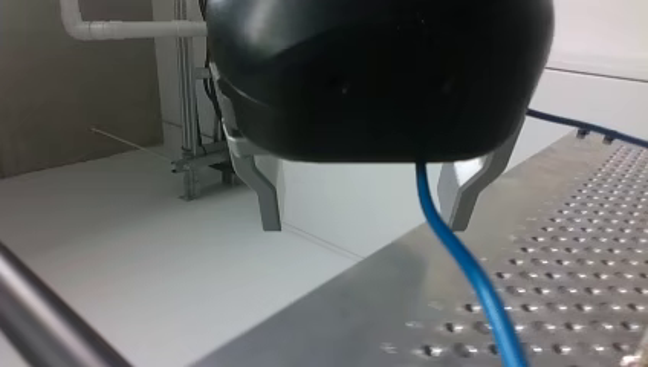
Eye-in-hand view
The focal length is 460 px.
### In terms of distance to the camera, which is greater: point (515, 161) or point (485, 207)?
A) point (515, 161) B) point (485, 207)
A) point (515, 161)

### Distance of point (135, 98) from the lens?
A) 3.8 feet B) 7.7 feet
B) 7.7 feet

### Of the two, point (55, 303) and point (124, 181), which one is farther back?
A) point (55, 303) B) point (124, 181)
B) point (124, 181)

